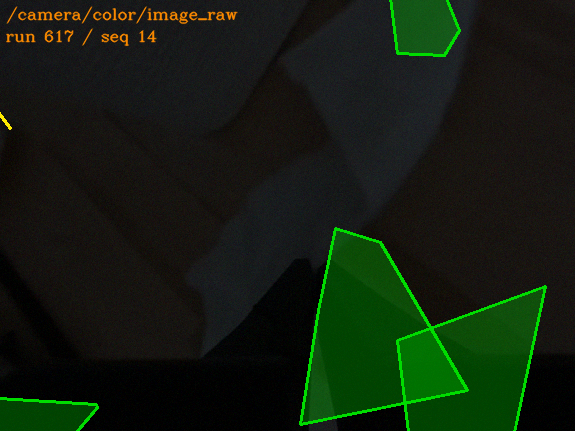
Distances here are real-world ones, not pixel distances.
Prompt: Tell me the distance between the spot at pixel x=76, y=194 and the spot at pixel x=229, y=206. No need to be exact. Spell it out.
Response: ten centimetres

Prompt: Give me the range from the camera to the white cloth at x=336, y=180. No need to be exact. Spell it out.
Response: sixteen centimetres

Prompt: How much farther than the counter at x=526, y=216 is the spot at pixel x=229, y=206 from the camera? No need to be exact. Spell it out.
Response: five centimetres

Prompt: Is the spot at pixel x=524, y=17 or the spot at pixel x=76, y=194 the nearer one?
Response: the spot at pixel x=524, y=17

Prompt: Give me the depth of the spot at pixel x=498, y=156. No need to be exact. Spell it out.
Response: fourteen centimetres

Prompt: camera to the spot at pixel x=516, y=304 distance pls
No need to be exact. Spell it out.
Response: thirteen centimetres

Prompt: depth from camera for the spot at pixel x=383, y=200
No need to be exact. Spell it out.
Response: fifteen centimetres

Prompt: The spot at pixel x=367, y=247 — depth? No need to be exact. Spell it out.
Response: fifteen centimetres

